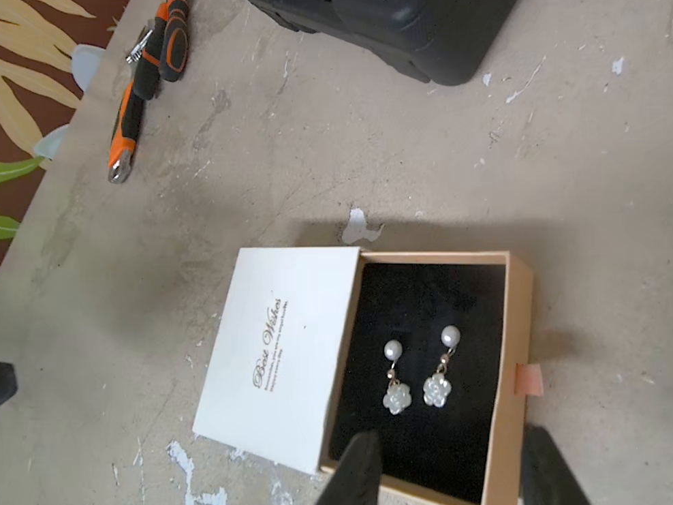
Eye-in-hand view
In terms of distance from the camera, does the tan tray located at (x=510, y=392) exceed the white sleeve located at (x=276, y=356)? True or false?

false

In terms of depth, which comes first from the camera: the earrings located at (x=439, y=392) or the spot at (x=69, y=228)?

the earrings located at (x=439, y=392)

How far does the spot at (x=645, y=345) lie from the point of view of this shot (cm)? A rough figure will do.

roughly 16 cm

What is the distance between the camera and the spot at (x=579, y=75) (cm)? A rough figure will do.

roughly 20 cm

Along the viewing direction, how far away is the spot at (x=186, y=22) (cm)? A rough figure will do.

roughly 54 cm

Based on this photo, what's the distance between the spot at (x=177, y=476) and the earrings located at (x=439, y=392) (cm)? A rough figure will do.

roughly 21 cm

